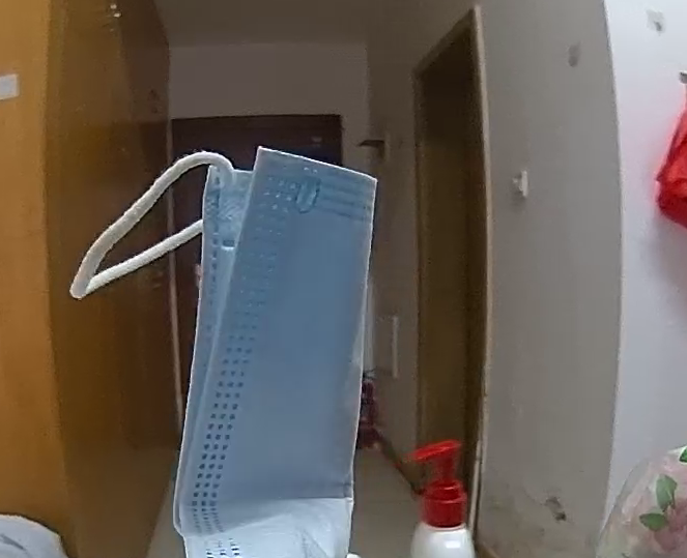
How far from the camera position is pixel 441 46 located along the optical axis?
8.174ft

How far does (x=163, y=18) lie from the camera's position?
11.012 ft

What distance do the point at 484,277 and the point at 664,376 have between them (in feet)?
2.911

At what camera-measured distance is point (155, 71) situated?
317.3 centimetres

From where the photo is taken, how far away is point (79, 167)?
1.597m

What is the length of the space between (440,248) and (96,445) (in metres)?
1.784

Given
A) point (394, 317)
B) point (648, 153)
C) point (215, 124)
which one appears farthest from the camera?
point (215, 124)

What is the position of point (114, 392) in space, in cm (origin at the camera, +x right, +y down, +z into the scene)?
(-72.4, 33.9, 190.7)

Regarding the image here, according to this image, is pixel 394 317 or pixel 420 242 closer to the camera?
pixel 420 242

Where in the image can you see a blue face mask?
(277, 398)

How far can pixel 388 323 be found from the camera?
353.1 cm

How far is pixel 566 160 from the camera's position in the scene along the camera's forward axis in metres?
1.620

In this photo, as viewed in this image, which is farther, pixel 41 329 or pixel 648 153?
pixel 648 153

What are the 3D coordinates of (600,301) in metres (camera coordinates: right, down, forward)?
(0.616, 0.029, 1.459)

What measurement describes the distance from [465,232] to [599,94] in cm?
144.8

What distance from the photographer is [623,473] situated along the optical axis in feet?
4.514

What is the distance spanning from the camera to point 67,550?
50.50 inches

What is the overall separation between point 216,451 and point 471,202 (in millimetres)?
2482
